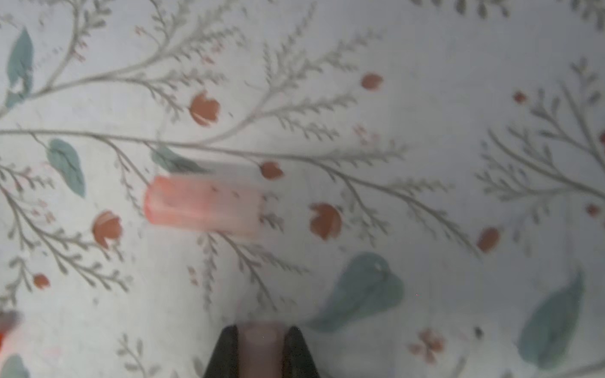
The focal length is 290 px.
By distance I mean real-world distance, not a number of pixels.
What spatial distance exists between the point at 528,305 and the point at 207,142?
0.116 meters

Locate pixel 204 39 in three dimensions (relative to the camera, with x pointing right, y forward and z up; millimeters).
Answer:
(-36, 98, 50)

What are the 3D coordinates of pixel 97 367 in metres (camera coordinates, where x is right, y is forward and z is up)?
(-0.072, 0.094, -0.059)

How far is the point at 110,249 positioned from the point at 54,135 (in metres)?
0.045

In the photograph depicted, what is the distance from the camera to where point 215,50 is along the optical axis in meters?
0.098

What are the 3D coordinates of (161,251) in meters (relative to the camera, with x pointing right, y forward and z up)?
(-0.050, 0.096, -0.021)

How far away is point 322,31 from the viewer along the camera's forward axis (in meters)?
0.101

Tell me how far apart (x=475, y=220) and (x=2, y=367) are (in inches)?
6.76

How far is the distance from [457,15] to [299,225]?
0.085m

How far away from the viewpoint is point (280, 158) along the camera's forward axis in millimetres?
99

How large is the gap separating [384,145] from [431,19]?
4.3cm

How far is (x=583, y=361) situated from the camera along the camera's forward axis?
0.342 feet

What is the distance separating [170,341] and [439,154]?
109mm

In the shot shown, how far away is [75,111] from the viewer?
3.72 inches

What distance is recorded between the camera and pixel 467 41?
0.104m

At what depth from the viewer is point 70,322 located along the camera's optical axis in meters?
0.093

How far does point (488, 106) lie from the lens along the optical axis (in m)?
0.104

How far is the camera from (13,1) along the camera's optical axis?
94 millimetres
